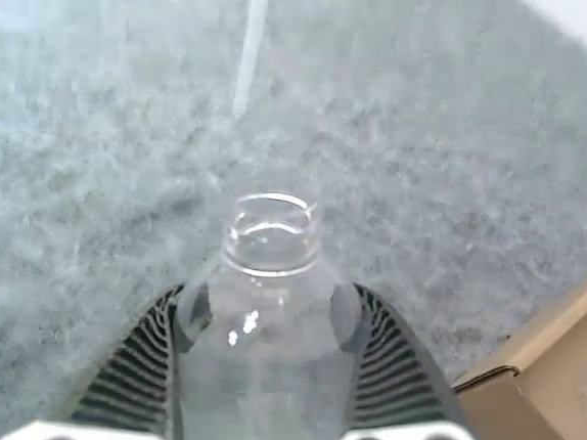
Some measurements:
Check: the point at (362, 52) nearer than 20 cm to camera?
A: No B: Yes
A
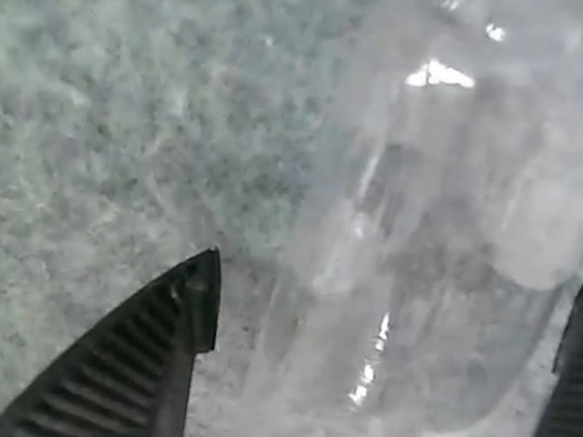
Check: the point at (269, 304) nearer than 31 cm to camera?
A: No B: Yes
B
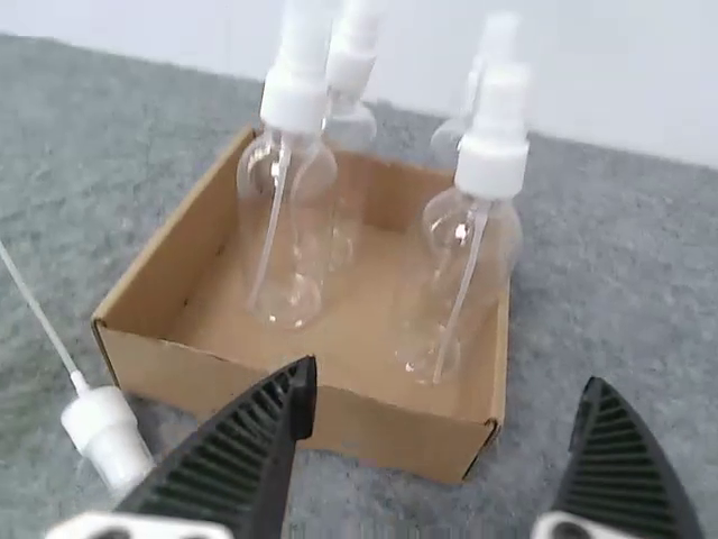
Check: the point at (56, 436) nearer than 9 cm to camera?
A: No B: Yes
A
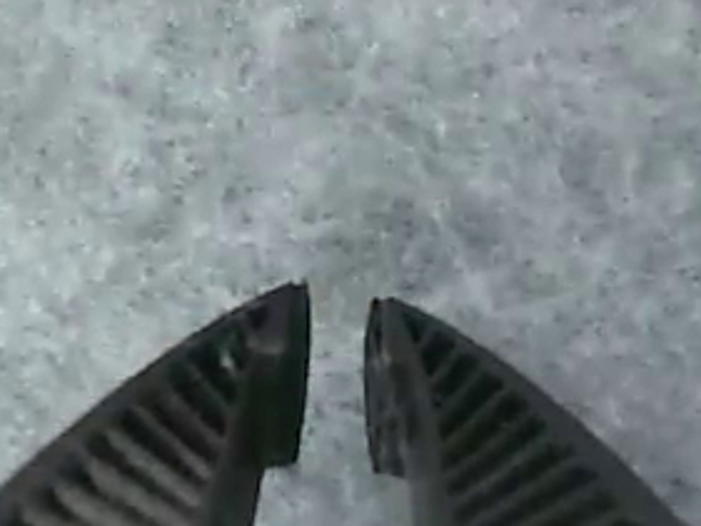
Check: the point at (697, 168) nearer than 9 cm to camera?
A: No B: Yes
A
